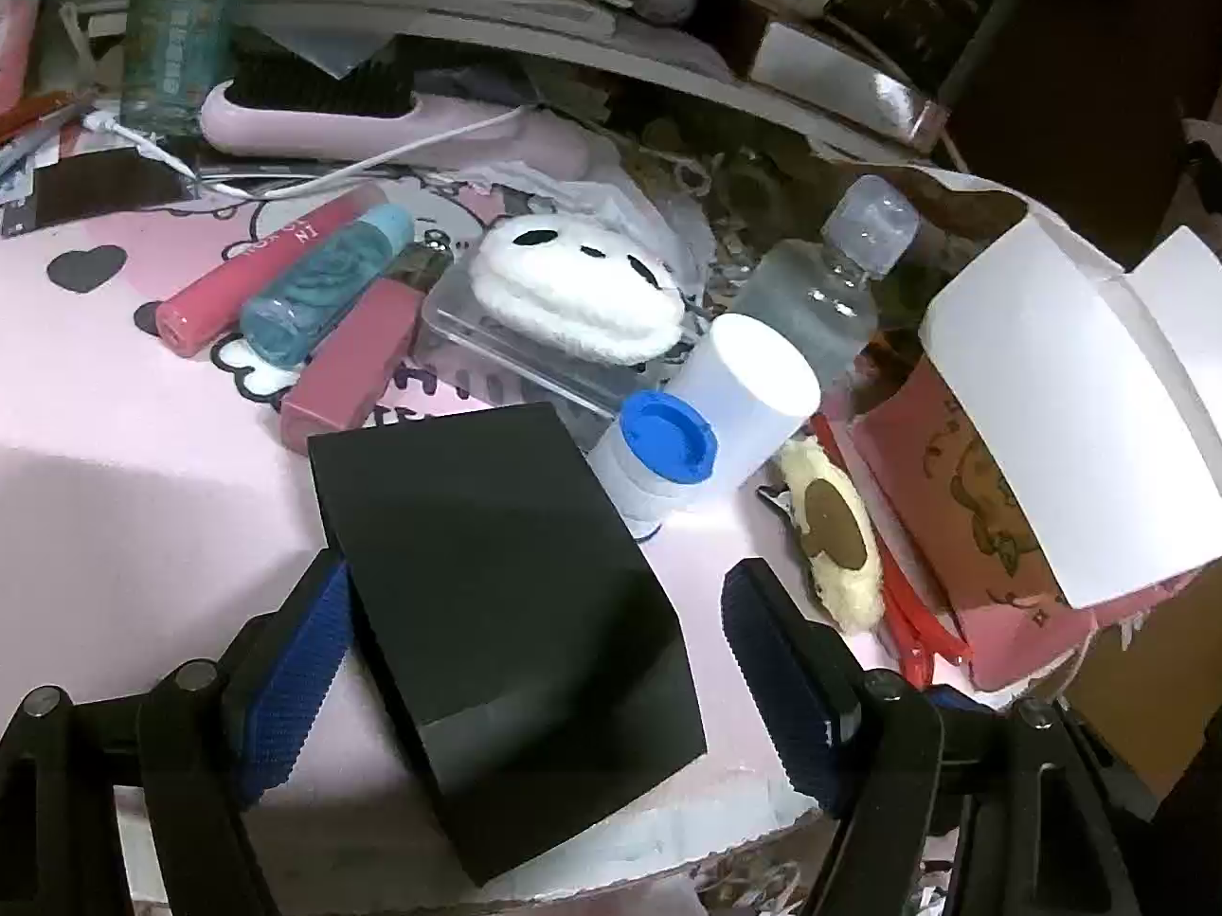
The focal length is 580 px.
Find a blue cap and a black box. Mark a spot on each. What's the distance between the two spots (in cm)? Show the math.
Blue cap: pixel (669, 437), depth ≈ 14.7 cm
Black box: pixel (522, 638), depth ≈ 11.1 cm
Offset in the image plane ≈ 5.4 cm
Depth offset = 14.7 - 11.1 = 3.6 cm
Distance = √(offset in the image plane² + depth offset²) = √(5.4² + 3.6²) = 6.5 cm
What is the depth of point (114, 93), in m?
0.203
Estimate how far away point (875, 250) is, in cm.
15.7
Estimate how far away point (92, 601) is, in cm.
9.5
